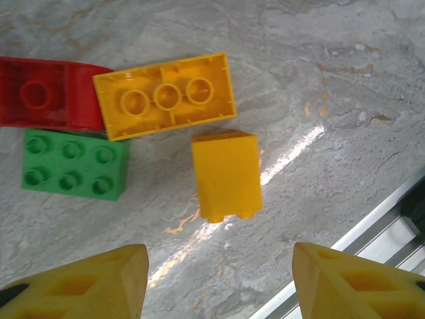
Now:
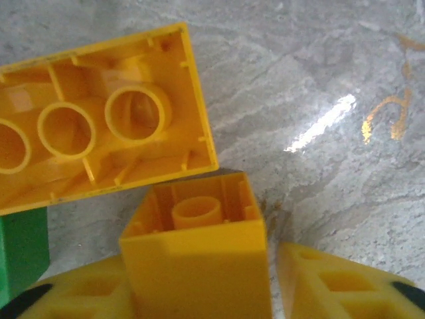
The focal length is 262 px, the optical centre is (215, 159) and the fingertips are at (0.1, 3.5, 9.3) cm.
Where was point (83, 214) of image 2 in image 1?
[151, 155]
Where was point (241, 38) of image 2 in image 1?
[243, 61]
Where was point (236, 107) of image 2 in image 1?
[240, 96]
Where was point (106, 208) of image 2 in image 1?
[165, 152]
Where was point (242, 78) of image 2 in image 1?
[243, 81]
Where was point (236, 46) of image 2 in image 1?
[241, 65]
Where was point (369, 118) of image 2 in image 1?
[308, 104]
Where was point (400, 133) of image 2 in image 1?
[324, 113]
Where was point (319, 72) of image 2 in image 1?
[282, 79]
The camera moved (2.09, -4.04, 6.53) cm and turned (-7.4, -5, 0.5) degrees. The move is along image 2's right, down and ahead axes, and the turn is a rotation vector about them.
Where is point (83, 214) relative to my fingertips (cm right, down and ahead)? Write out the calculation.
In image 1: (151, 155)
Lens distortion: small
Corrected for the turn = (151, 155) rotated by (7.4, 5, -0.5) degrees = (174, 122)
Shift in y = 122 - 214 = -92 px
Pixels from centre = 122 - 159 = -37 px
Depth = (focal length × move down - pixels from centre × move ahead) / shift = (262 × (-4.04) - (-37) × 6.53) / (-92) = (-1058.48 - (-241.61)) / (-92) = -816.87 / (-92) = 8.9 cm
Right of the camera = (x - centre x) × depth / focal length = (83 - 215) × 8.9 / 262 = -4.5 cm
Down from the camera = (y - centre y) × depth / focal length = (214 - 159) × 8.9 / 262 = 1.9 cm
From the fingertips = (right, down, depth) - fingertips = (-4.5, 1.9, 8.9) - (0.1, 3.5, 9.3) = (-4.6, -1.6, -0.4) cm
Would the fingertips close on that exact spot? maybe
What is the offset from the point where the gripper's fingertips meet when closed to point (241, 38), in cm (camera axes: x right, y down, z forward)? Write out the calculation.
In image 1: (243, 61)
Lens distortion: small
Corrected for the turn = (243, 61) rotated by (7.4, 5, -0.5) degrees = (268, 18)
Shift in x = 268 - 241 = 27 px
Pixels from centre = 268 - 215 = 53 px
Depth = (focal length × move right - pixels from centre × move ahead) / shift = (262 × 2.09 - 53 × 6.53) / 27 = (547.58 - 346.09) / 27 = 201.49 / 27 = 7.5 cm
Right of the camera = (x - centre x) × depth / focal length = (241 - 215) × 7.5 / 262 = 0.7 cm
Down from the camera = (y - centre y) × depth / focal length = (38 - 159) × 7.5 / 262 = -3.5 cm
From the fingertips = (right, down, depth) - fingertips = (0.7, -3.5, 7.5) - (0.1, 3.5, 9.3) = (0.6, -7.0, -1.8) cm
Would the fingertips close on that exact spot? no
